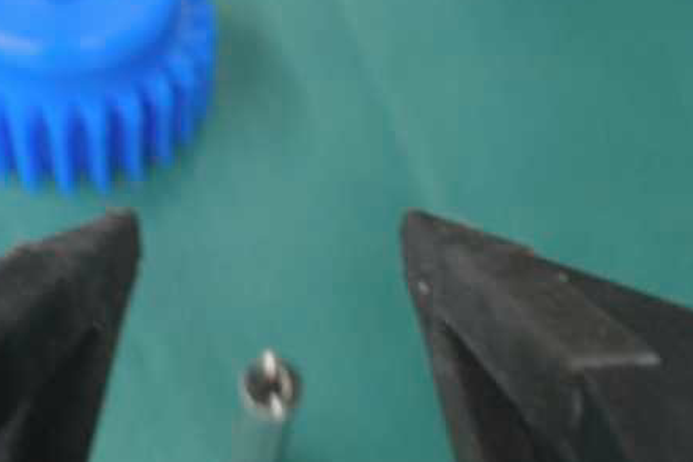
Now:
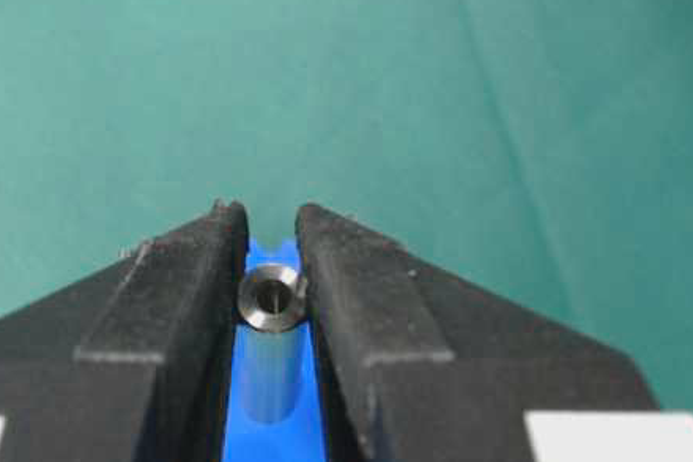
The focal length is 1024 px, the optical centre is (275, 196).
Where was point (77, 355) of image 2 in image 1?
on the gripper
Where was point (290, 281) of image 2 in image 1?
moved
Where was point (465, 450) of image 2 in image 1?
on the gripper
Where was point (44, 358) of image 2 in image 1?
on the gripper
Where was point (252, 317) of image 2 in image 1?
moved
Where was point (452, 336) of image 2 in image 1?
on the gripper
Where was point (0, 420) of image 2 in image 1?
on the gripper
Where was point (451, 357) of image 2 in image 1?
on the gripper
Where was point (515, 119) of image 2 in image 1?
out of view
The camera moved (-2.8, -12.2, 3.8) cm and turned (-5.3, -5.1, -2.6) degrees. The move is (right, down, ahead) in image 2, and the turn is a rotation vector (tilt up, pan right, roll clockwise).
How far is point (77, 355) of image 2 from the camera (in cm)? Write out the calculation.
Match in image 1: it moves with the camera, so can't triangulate
Estimated depth: about 9.0 cm
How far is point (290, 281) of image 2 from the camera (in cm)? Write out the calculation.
Match in image 1: it moved, so can't triangulate
Estimated depth: about 13.8 cm
